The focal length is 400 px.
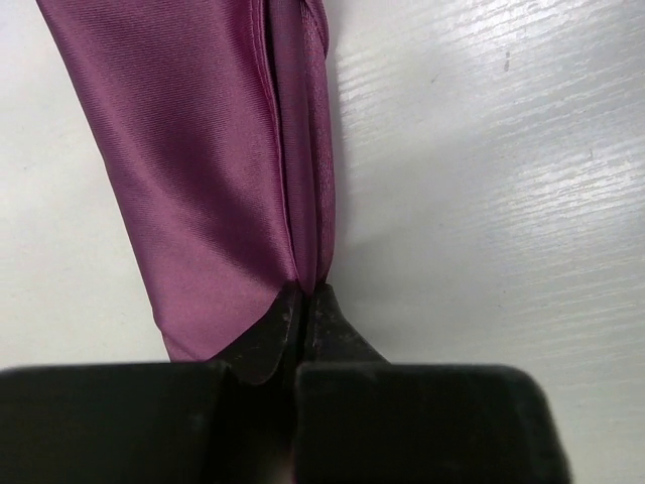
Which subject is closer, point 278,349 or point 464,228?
point 278,349

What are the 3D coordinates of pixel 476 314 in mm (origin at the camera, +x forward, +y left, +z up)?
(144, -55, -24)

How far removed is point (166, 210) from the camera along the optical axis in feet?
0.477

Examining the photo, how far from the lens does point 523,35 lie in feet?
0.360

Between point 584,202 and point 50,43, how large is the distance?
18.8cm

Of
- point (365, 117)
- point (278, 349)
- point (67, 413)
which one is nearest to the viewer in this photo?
point (67, 413)

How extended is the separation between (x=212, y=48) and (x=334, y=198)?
6.1 cm

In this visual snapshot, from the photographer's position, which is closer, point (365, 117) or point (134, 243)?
point (365, 117)

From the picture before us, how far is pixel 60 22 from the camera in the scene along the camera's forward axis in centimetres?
12.9

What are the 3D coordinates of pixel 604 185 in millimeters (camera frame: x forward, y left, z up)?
(120, -86, 19)

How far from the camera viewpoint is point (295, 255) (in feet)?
0.455

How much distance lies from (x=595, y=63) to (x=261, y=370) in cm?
12.0

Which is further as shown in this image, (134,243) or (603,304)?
(134,243)

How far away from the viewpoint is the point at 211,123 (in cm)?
13.4

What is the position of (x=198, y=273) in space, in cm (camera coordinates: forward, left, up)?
(15.5, 5.0, -1.0)

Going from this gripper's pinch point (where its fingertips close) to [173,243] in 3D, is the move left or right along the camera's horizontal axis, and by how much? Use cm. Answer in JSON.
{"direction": "left", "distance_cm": 5.3}

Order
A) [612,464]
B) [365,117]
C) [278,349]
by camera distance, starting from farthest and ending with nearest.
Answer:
[612,464], [365,117], [278,349]

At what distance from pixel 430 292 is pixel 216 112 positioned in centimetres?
9.8

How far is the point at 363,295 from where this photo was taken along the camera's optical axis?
0.150 m

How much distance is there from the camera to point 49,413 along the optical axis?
0.032 metres

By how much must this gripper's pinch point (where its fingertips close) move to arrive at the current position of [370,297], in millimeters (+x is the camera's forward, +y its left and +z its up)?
(1, -23, -3)

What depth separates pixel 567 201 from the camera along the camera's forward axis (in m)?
0.124

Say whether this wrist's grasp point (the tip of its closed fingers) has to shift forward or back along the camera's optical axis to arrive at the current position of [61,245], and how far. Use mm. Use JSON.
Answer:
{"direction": "forward", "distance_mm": 21}

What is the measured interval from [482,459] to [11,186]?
0.660ft

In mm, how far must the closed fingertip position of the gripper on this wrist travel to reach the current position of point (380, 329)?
32

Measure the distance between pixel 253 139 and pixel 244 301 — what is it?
63 millimetres

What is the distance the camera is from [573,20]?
106mm
